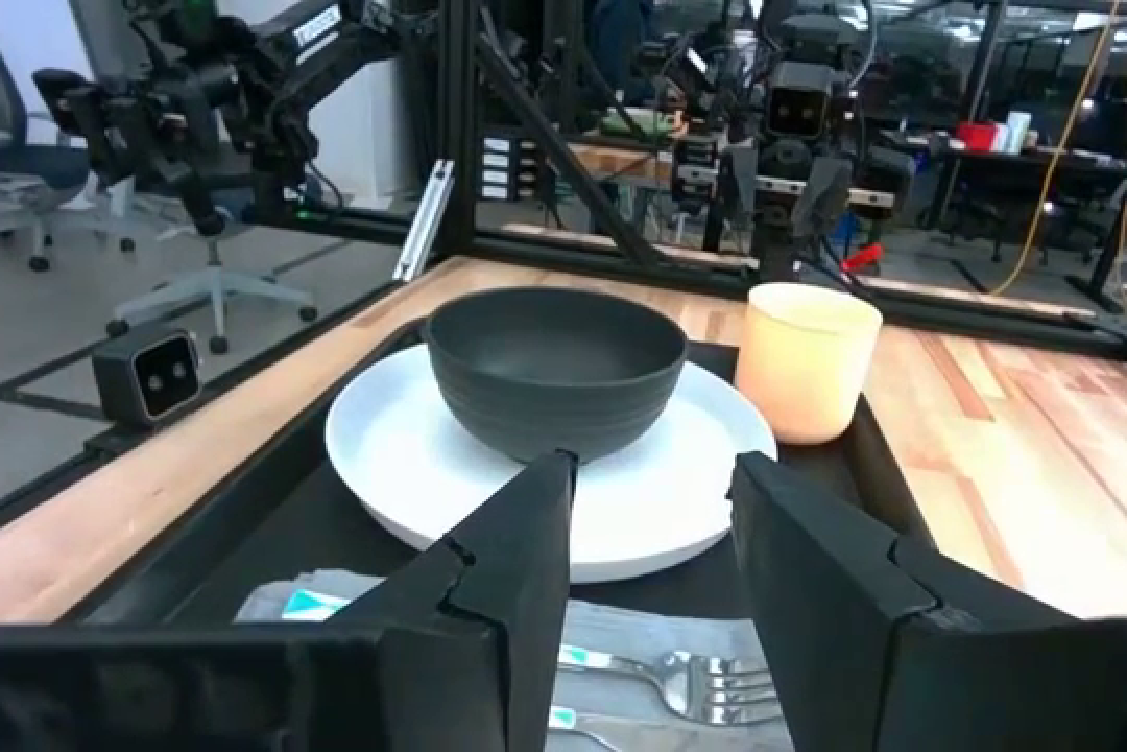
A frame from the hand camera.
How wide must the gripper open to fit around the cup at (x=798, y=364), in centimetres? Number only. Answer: 8.3
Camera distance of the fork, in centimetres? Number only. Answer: 27.1
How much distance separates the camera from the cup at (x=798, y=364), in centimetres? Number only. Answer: 43.2
